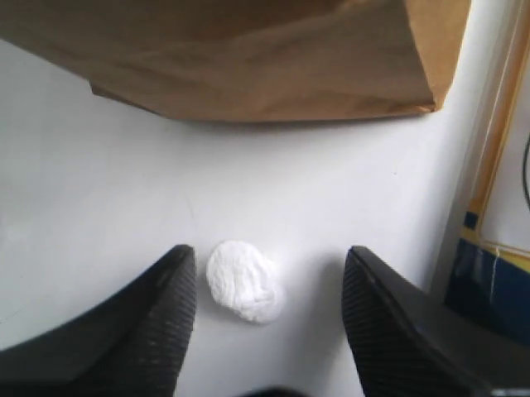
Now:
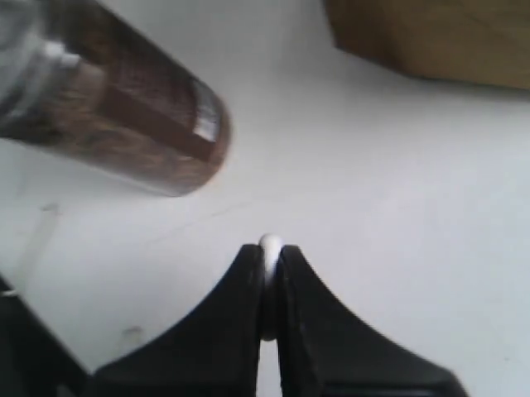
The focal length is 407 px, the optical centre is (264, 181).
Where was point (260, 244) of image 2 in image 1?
moved
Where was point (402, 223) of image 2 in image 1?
hidden
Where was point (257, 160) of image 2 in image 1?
[25, 250]
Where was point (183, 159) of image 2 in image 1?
out of view
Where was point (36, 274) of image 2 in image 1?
out of view
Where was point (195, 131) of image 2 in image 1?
out of view
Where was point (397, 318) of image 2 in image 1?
out of view
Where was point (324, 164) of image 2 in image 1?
[95, 243]
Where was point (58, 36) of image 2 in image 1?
out of view
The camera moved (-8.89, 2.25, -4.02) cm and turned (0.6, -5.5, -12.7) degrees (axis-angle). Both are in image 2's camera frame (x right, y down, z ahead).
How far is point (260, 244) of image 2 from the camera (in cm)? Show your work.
Match in image 1: it moved, so can't triangulate
Estimated depth ~ 11.9 cm
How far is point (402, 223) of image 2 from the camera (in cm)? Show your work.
Match in image 1: hidden, so can't triangulate
Estimated depth ~ 19.3 cm
